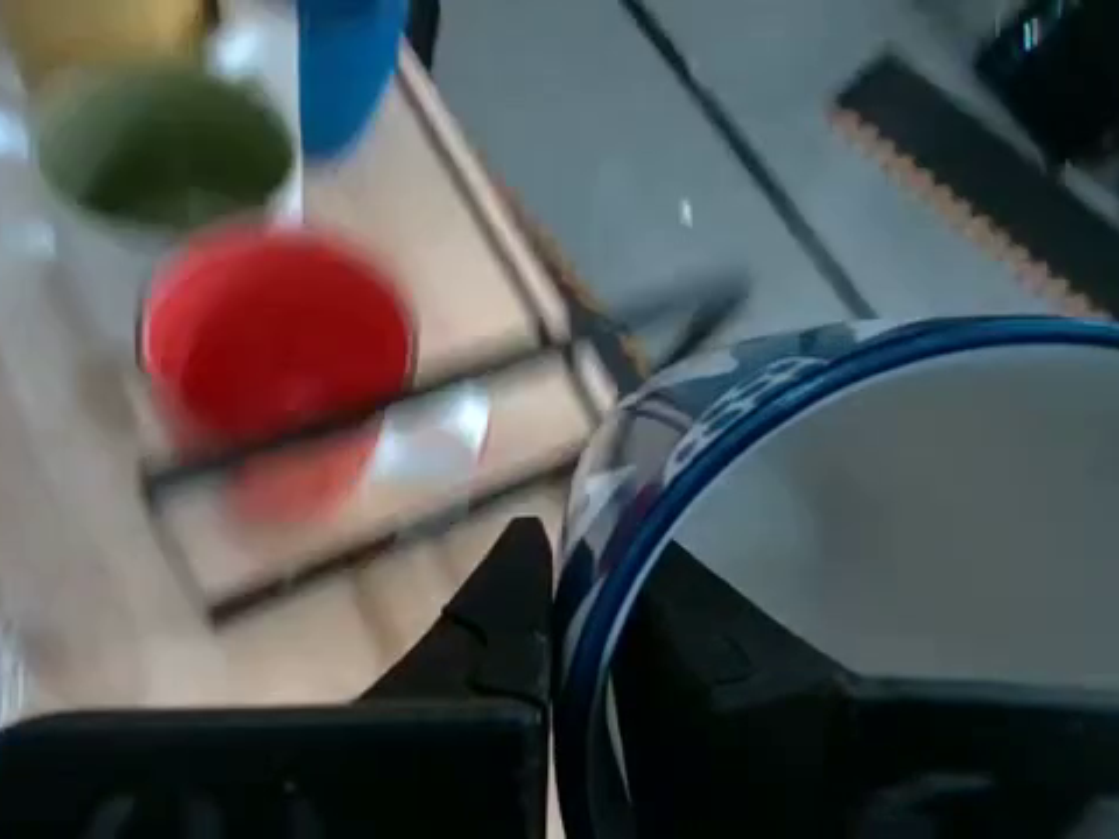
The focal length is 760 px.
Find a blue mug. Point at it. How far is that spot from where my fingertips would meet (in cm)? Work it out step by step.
Where the fingertips would meet: pixel (573, 550), depth ≈ 10.9 cm
Blue mug: pixel (353, 59), depth ≈ 34.6 cm
Forward = object depth - fingertip depth = 34.6 - 10.9 = 23.7 cm
Right of the fingertips ≈ -7.8 cm
Down from the fingertips ≈ -18.5 cm
Distance = √(forward² + right² + down²) = √(23.7² + (-7.8)² + (-18.5)²) = 31.1 cm
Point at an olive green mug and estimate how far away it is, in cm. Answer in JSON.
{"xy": [164, 145], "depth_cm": 33.3}
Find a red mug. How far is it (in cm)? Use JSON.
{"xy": [280, 339], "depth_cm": 26.9}
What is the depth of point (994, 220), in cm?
211.4
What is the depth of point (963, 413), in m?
0.110
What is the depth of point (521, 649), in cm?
6.7
